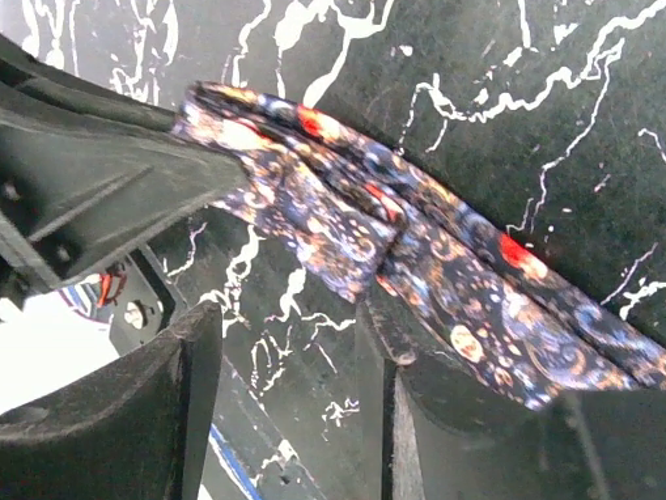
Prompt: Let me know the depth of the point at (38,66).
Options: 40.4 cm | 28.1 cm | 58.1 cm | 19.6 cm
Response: 19.6 cm

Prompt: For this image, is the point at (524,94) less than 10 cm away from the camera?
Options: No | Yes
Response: No

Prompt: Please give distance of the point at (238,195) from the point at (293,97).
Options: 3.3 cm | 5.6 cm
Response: 5.6 cm

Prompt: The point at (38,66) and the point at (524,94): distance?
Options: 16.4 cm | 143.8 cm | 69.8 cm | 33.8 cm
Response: 16.4 cm

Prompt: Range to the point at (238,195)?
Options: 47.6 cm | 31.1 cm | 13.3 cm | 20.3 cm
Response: 20.3 cm

